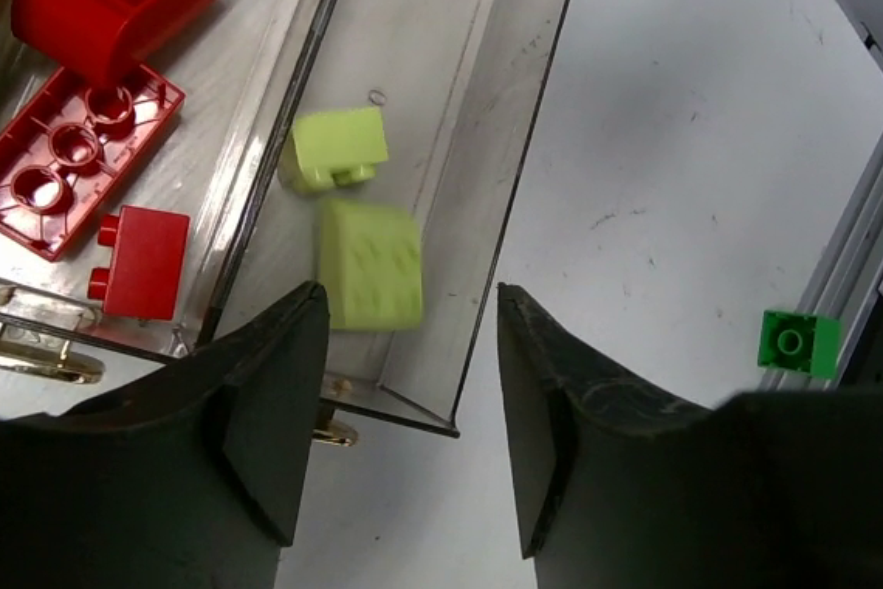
**Question:** Drawing a vertical divider line midway between the red lego at (140, 285) and the lime brick at (336, 149), which side of it is the lime brick at (336, 149) on, left or right?
**Answer:** right

**Question:** Suppose the red lego at (140, 285) and the lime brick at (336, 149) trade spots. Would the red lego at (140, 285) then be the one farther left in the image?
**Answer:** no

